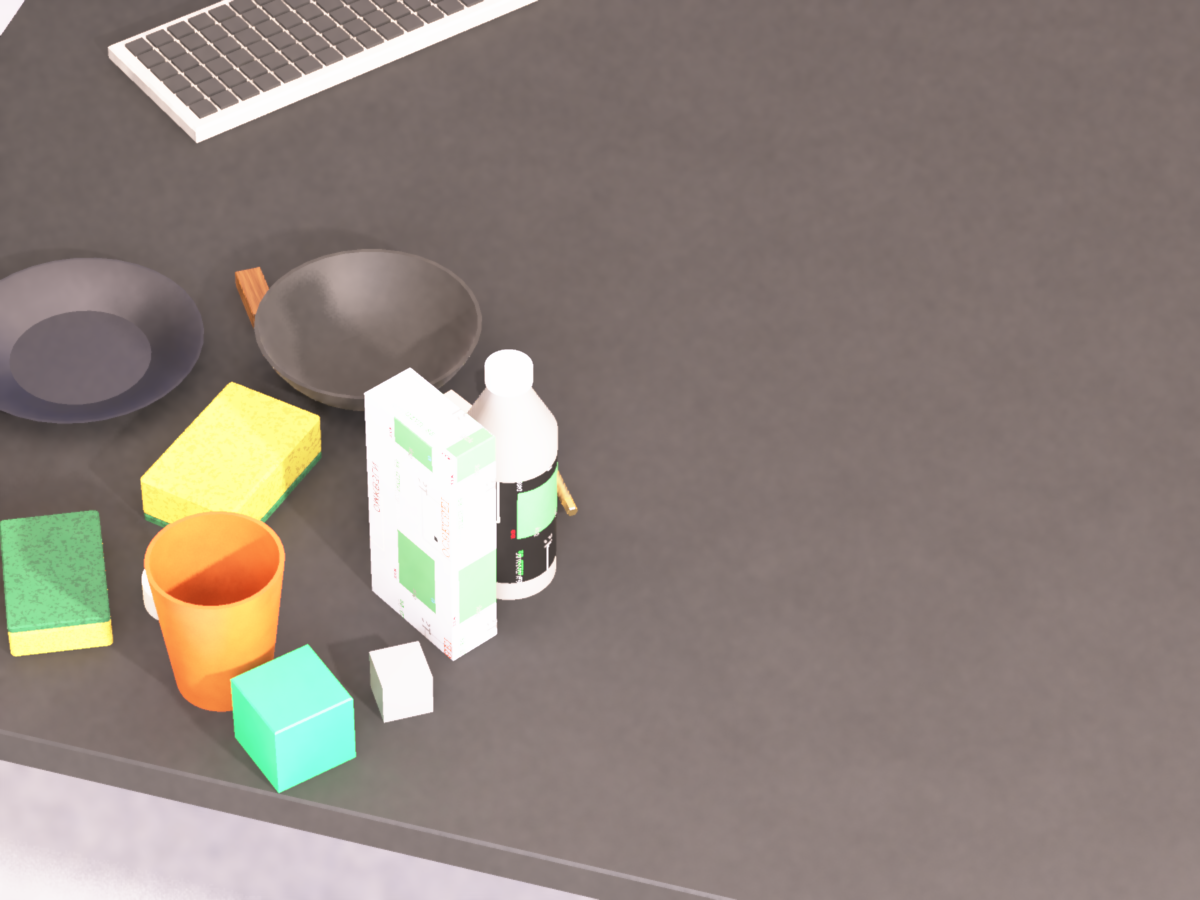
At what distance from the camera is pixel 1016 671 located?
2.323m

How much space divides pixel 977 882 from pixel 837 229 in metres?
0.627

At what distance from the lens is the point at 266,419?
7.972 ft

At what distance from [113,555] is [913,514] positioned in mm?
540

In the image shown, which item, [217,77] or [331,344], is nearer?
[331,344]

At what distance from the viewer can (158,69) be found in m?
2.748

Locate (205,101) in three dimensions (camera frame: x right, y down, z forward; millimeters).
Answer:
(-300, -265, 2720)

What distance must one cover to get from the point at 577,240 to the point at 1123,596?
1.684 feet

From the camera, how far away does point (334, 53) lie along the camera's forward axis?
2.766 m

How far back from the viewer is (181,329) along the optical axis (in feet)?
8.305

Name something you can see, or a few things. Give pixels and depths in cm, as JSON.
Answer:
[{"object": "plate", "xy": [92, 339], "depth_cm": 253.9}, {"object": "bowl", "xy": [366, 324], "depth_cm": 255.4}]

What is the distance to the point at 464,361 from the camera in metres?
2.466

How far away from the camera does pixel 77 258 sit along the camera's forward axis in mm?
2576

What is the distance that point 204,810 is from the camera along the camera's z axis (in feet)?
10.349

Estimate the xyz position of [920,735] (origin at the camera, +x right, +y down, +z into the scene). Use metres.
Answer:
(0.205, 0.182, 2.281)

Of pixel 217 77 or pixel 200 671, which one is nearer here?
pixel 200 671

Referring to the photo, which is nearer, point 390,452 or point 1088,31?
point 390,452

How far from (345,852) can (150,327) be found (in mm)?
731
